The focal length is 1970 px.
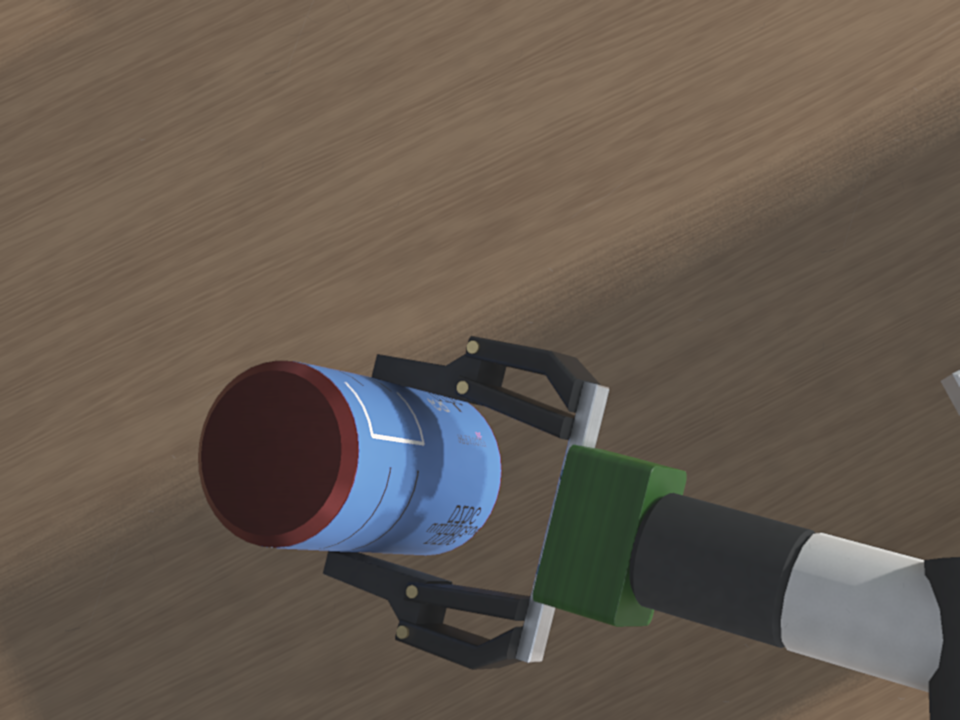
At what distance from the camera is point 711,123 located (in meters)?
1.81

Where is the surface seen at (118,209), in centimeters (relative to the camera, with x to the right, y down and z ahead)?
(-32.9, -13.7, 179.5)

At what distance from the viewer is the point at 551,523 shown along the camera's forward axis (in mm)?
686

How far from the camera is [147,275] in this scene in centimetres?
178.6

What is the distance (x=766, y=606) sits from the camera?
646mm

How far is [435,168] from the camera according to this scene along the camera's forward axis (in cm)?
180.4

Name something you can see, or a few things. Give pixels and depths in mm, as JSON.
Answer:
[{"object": "can", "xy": [345, 463], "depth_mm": 676}]

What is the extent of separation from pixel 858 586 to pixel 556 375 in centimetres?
13.2

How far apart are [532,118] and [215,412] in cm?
114.6

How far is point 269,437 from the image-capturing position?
0.69m

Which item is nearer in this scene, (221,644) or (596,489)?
(596,489)

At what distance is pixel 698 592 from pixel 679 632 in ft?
3.60

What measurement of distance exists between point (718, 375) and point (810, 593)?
45.02 inches

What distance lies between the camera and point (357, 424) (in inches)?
26.83

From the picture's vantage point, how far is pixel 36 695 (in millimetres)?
1726

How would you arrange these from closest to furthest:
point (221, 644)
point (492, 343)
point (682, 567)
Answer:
1. point (682, 567)
2. point (492, 343)
3. point (221, 644)

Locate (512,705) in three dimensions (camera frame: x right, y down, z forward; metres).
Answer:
(0.029, 0.303, 1.729)

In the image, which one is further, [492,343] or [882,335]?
[882,335]
